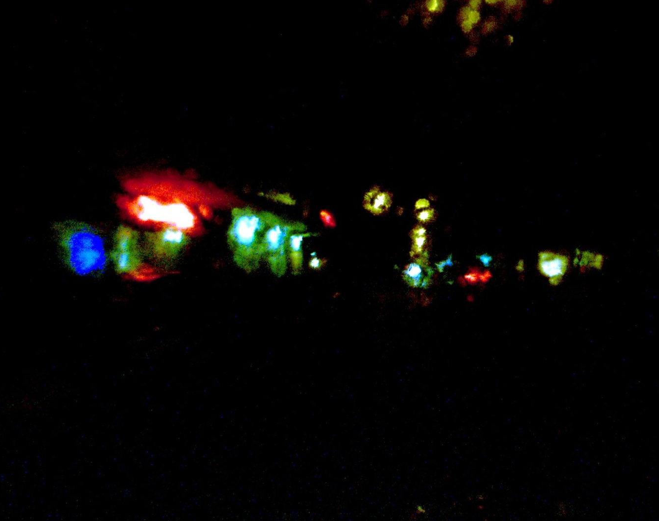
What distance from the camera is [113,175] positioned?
1064cm

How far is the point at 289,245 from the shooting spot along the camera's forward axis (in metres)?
26.1

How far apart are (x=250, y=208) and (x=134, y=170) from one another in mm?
5943

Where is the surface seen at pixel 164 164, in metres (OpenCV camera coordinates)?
(-3.85, -2.32, 11.99)

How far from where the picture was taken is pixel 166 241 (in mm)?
15914

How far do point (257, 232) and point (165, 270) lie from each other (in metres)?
5.89

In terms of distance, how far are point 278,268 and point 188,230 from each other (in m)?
9.21

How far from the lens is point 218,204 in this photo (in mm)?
14846

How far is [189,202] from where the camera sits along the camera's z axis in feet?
47.1

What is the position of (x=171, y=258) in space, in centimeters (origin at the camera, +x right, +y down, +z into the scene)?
(-473, -2, 1517)

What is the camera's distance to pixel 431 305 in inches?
781

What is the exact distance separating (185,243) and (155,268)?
1708 mm

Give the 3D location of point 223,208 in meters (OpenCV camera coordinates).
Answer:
(-3.33, -1.68, 15.75)

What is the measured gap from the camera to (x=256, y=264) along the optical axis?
20.8 meters

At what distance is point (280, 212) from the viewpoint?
17.6 m

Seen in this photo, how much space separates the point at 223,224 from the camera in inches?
699

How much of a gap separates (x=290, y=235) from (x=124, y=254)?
12.5 m

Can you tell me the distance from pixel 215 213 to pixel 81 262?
19.9ft
